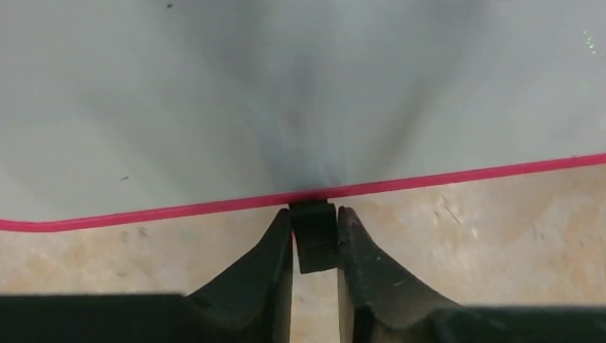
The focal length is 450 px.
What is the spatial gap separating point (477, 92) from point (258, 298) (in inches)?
3.79

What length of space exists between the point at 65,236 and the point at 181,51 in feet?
0.319

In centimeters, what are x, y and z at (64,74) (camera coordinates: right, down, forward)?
(-6.5, -2.7, 12.2)

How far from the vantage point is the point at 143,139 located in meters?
0.139

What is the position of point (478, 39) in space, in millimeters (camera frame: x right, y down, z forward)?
(49, -37, 122)

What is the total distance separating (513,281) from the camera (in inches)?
7.18

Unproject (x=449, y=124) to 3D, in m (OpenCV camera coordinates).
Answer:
(0.048, -0.015, 0.145)

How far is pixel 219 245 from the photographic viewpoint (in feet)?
0.575

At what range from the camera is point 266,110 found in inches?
5.30

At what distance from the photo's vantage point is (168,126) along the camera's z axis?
0.136 metres

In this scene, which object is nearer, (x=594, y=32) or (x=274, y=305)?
(x=274, y=305)

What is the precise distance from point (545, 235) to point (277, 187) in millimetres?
113

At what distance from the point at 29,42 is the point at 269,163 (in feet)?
0.248

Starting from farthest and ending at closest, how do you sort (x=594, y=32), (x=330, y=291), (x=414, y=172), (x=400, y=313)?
(x=330, y=291) > (x=414, y=172) > (x=594, y=32) > (x=400, y=313)

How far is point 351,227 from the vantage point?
0.126m

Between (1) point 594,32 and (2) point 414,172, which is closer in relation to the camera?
(1) point 594,32

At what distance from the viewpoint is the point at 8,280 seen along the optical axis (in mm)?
175

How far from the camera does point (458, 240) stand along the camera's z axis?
0.178 m

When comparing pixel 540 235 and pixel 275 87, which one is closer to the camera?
pixel 275 87

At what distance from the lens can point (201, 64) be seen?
122 mm

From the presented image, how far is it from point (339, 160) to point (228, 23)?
0.060m

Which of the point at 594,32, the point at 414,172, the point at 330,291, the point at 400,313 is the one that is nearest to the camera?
the point at 400,313
